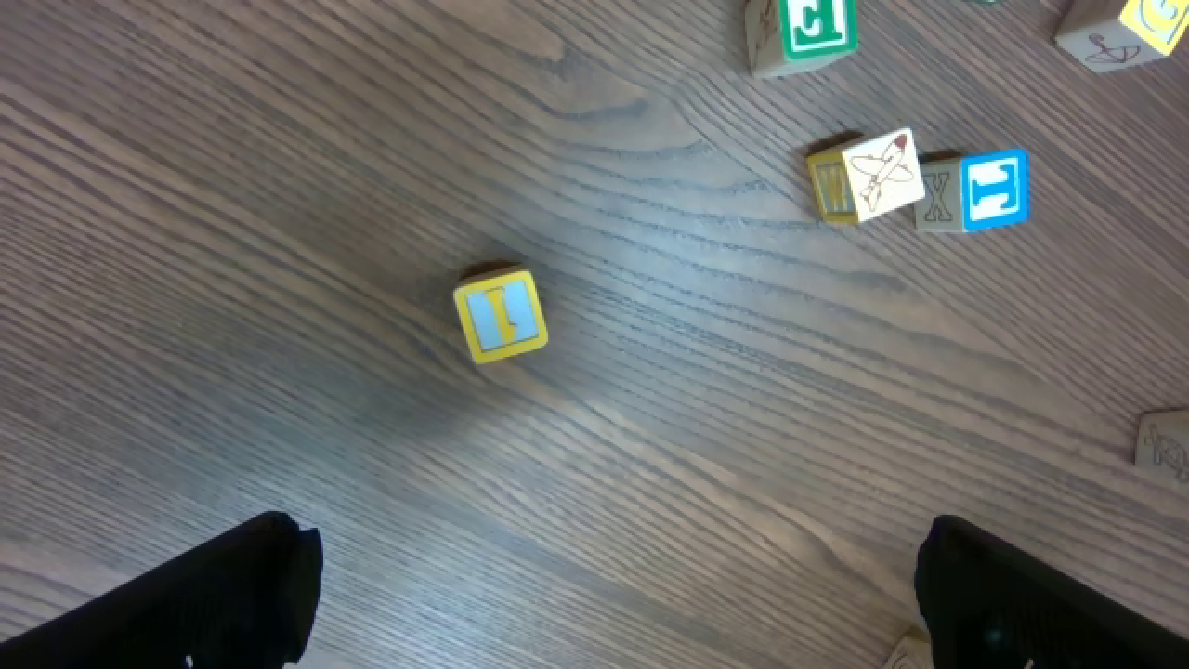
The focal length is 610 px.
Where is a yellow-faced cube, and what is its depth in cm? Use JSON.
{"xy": [496, 303], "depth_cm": 22.4}
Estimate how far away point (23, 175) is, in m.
0.220
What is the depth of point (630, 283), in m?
0.261
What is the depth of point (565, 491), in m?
0.275
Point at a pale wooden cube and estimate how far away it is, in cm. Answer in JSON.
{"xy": [803, 30], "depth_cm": 22.2}
